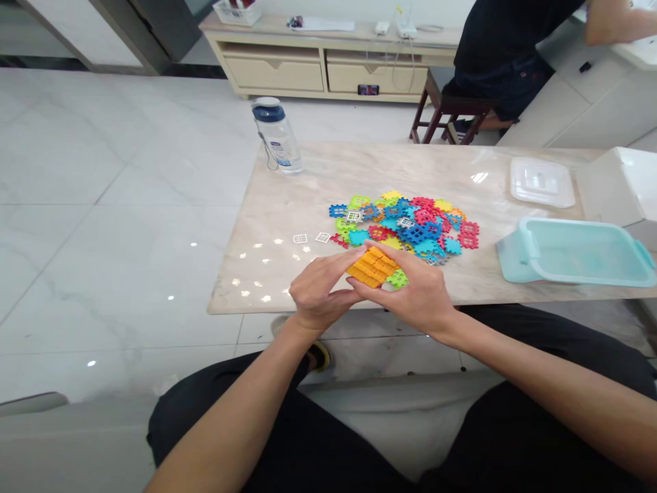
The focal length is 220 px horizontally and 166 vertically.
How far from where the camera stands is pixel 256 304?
49.4 centimetres

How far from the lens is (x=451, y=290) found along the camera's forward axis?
0.448 m

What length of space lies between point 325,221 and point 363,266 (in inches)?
13.71

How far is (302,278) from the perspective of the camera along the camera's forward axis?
10.90 inches

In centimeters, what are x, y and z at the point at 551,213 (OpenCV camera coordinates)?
(65.7, -13.1, 52.2)

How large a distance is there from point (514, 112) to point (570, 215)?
830 millimetres

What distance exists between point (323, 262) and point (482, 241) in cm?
45.4

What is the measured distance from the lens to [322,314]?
0.269m

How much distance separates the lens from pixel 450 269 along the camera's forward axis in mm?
469

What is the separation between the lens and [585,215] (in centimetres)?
49.4

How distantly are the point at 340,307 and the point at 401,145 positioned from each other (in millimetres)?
746

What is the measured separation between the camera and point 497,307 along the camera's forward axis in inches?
17.22

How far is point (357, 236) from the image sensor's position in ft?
1.713

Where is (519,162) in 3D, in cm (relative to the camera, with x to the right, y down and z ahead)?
(63.7, -37.7, 60.6)

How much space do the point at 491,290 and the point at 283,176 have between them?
681 mm

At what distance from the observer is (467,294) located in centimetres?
43.7

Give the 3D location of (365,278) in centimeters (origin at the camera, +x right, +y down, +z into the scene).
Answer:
(4.3, 4.9, 24.7)
